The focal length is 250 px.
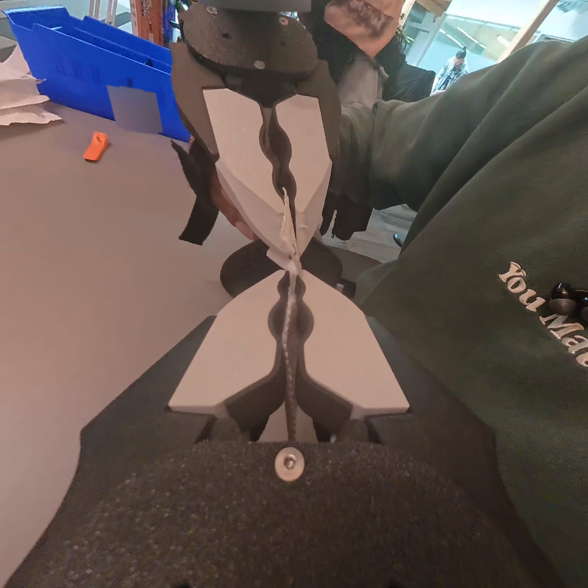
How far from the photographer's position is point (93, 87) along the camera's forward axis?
40.5 centimetres

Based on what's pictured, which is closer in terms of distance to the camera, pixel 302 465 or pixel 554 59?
pixel 302 465

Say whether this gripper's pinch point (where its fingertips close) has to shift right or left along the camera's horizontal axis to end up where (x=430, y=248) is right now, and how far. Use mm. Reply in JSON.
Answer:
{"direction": "right", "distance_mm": 143}

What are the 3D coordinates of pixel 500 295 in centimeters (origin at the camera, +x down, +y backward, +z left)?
(0.1, -19.9, -16.7)

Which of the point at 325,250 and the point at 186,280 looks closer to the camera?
the point at 186,280

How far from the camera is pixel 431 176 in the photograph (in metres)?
0.315

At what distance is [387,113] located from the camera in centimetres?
33.7

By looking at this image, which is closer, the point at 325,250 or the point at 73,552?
the point at 73,552

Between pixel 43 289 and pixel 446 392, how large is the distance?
31.5 cm

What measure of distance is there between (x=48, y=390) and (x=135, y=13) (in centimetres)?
94.9

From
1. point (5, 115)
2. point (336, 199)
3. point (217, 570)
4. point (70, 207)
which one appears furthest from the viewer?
point (336, 199)

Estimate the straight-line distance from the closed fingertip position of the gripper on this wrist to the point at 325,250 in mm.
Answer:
257

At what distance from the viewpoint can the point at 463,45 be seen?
4.134 metres

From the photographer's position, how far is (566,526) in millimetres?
144

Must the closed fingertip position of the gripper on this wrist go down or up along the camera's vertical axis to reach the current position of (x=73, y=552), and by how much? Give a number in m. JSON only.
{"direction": "down", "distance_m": 0.049}

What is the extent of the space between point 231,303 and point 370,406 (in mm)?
64

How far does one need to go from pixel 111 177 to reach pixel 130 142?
0.395ft

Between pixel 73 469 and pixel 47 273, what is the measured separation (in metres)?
0.178

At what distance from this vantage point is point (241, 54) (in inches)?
5.12

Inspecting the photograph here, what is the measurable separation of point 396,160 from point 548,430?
0.319 meters

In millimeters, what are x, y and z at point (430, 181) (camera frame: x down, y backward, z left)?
(-146, -320, -177)

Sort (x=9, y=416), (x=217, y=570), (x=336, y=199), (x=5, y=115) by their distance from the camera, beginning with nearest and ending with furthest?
1. (x=217, y=570)
2. (x=9, y=416)
3. (x=5, y=115)
4. (x=336, y=199)

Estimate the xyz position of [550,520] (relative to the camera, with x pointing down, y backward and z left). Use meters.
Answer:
(0.136, -0.148, -0.154)

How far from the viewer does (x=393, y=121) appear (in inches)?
13.03

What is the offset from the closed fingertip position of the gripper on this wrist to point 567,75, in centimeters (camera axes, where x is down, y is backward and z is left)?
(-17.6, -6.6, -23.4)

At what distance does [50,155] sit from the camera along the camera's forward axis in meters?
0.334

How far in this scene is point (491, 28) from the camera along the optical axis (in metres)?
4.037
